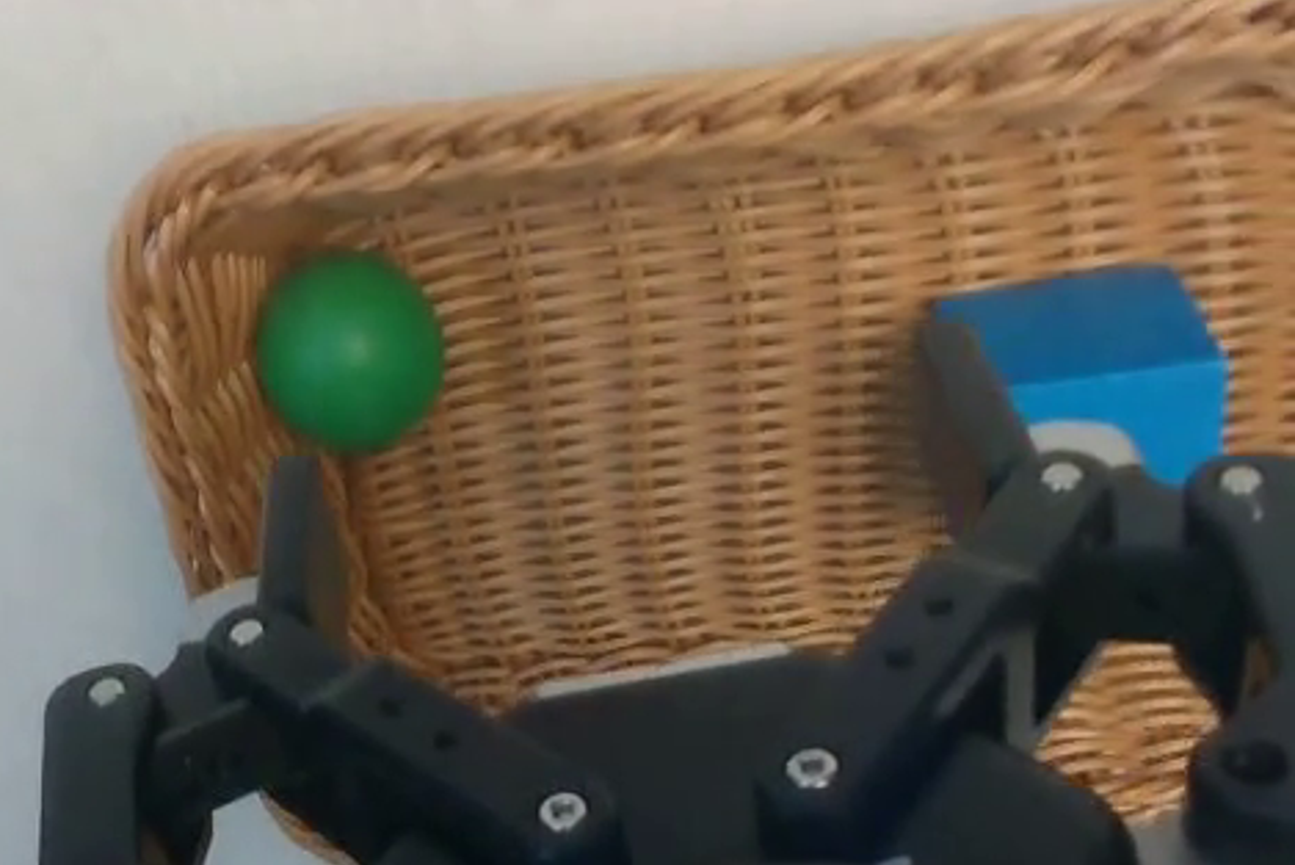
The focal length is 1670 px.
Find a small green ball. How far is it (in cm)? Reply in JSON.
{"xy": [349, 352], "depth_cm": 37.7}
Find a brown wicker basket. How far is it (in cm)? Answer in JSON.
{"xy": [688, 333], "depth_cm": 39.7}
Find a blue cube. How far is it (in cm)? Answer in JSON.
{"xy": [1075, 371], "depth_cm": 34.3}
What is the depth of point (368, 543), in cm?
43.9
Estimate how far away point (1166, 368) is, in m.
0.337
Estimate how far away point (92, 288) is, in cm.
41.9
